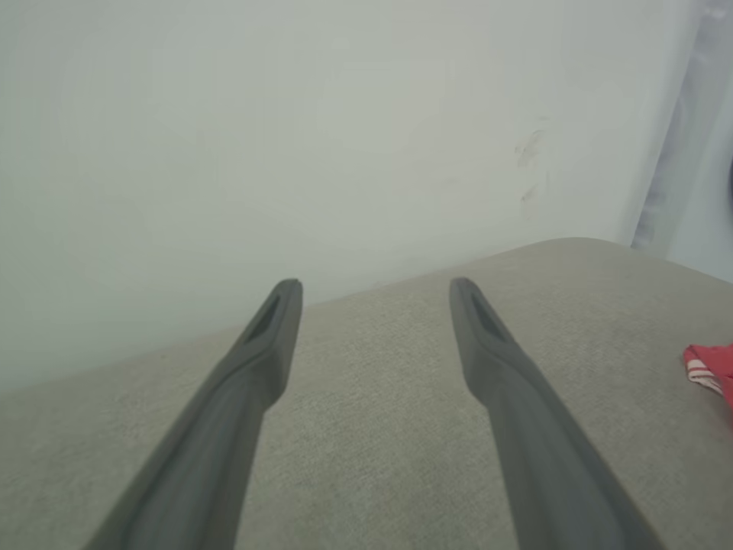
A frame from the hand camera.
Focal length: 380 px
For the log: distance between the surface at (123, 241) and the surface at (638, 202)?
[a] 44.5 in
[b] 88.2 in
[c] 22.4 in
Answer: a
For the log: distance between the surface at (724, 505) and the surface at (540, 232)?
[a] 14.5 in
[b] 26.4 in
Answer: b
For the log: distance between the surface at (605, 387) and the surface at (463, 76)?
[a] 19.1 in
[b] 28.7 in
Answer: a
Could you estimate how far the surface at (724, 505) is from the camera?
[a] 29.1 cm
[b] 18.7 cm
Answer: b
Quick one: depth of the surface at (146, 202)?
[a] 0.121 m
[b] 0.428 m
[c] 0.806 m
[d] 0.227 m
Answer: b
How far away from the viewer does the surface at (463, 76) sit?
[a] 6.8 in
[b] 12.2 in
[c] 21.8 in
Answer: c
